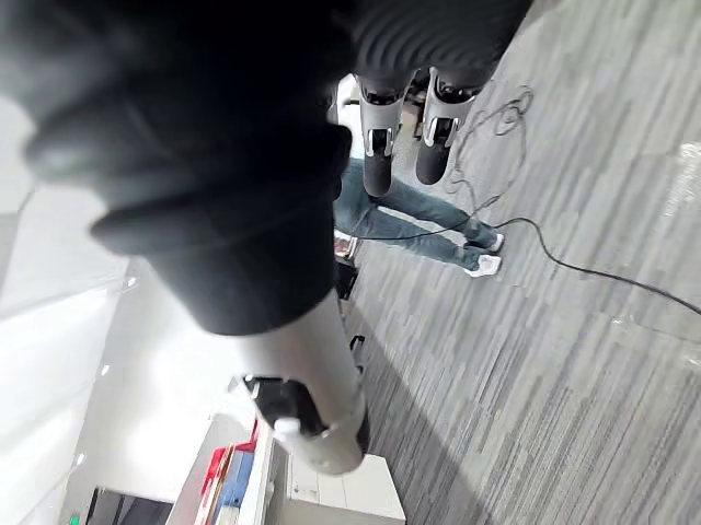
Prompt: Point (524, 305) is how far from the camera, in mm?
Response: 1215 mm

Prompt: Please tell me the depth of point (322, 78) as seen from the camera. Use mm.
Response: 63 mm

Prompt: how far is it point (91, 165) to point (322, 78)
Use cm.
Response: 4.3 cm

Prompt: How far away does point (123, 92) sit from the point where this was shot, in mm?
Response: 49 mm

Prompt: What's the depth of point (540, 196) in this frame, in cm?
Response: 132.8 cm

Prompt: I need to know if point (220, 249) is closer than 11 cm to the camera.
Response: Yep

